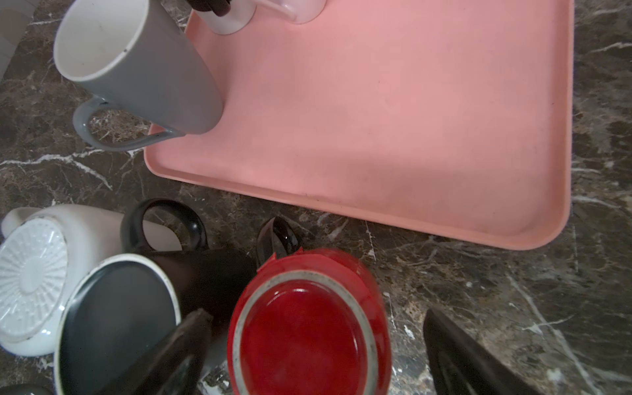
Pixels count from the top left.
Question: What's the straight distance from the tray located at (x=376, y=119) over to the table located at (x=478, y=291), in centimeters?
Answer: about 15.3 cm

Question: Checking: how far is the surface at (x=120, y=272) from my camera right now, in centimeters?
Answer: about 12.0 cm

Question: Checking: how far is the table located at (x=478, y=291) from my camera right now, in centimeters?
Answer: about 16.5 cm

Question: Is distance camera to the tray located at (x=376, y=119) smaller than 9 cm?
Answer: nope

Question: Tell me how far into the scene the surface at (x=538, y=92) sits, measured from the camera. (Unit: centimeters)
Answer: about 18.0 cm

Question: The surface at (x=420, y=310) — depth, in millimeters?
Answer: about 170 mm

